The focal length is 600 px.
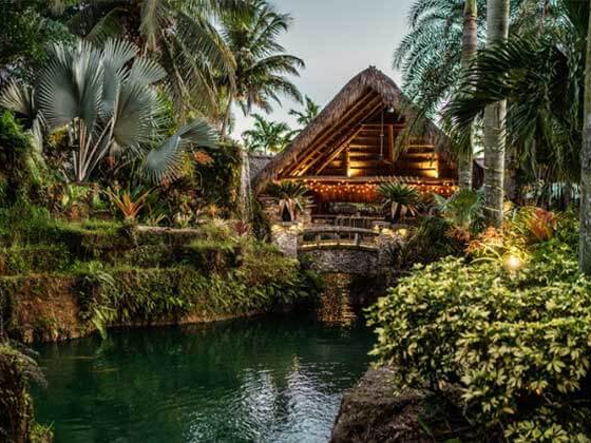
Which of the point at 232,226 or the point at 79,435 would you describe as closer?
the point at 79,435

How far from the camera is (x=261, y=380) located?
7.44m

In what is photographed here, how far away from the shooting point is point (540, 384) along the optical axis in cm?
306

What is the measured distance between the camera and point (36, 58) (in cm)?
1057

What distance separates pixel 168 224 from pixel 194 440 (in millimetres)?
6883

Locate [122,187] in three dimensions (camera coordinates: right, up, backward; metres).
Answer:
(-3.59, 0.71, -12.35)

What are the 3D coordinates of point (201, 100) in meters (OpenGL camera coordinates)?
(-2.45, 3.13, -15.42)

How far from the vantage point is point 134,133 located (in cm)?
1144

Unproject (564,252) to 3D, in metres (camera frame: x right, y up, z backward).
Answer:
(2.63, -0.31, -5.92)

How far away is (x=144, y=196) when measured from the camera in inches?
427

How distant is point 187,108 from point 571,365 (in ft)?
47.3

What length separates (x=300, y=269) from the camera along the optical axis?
40.9 ft

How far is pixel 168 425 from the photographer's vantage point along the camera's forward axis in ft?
18.9

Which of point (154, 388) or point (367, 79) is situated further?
point (367, 79)

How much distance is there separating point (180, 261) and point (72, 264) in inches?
75.2

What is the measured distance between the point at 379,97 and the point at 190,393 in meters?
11.1

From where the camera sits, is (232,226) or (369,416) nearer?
(369,416)

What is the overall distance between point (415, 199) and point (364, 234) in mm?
1922

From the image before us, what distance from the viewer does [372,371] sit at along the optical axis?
5.01 meters

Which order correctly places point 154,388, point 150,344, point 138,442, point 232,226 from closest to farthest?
point 138,442
point 154,388
point 150,344
point 232,226

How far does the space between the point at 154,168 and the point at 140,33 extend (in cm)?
366

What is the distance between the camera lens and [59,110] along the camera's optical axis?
10530 millimetres

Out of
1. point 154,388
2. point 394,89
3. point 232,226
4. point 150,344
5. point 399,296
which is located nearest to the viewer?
point 399,296
